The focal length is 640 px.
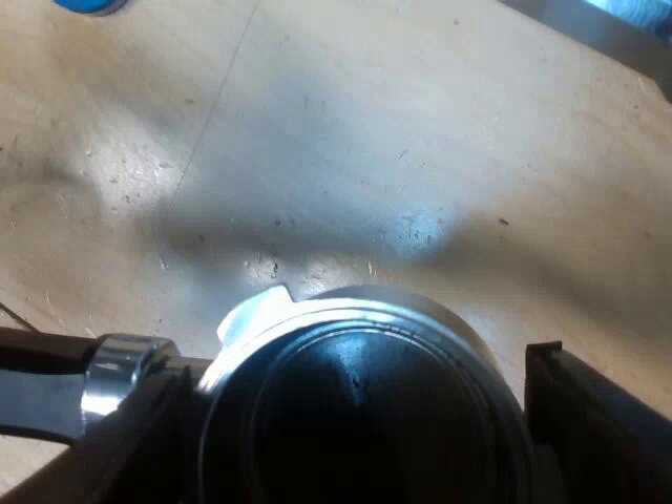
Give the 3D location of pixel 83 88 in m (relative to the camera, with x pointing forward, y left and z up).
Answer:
(0.323, 0.131, 0.088)

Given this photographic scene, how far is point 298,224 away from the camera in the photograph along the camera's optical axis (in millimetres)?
304

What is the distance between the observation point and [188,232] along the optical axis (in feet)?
1.042

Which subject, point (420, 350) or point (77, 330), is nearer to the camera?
point (420, 350)

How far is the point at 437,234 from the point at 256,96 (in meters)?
0.107

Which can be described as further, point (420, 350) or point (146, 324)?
point (146, 324)

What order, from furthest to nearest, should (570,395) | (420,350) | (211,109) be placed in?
(211,109)
(420,350)
(570,395)

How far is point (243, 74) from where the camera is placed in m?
0.303

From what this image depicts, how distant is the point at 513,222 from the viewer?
28.0 centimetres

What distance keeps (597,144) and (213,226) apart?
0.584ft

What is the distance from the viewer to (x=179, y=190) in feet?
1.039

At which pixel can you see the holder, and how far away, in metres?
(348, 315), 0.114 metres

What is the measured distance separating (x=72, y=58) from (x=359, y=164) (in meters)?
0.156

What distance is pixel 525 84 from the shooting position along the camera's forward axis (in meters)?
0.273

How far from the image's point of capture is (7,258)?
34.2 cm

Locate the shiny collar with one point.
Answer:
(117, 373)

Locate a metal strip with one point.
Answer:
[599,26]

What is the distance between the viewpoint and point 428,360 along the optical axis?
0.123 metres

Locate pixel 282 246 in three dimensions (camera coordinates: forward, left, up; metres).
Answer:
(0.307, 0.030, 0.008)

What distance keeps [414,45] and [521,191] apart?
79mm
